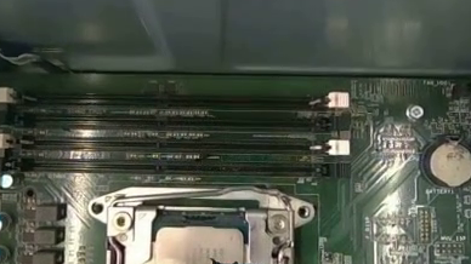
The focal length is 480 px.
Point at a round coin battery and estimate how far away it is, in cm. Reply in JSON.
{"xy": [449, 161], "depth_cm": 21.7}
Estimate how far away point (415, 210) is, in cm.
22.1
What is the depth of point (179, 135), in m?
0.225
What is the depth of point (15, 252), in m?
0.220
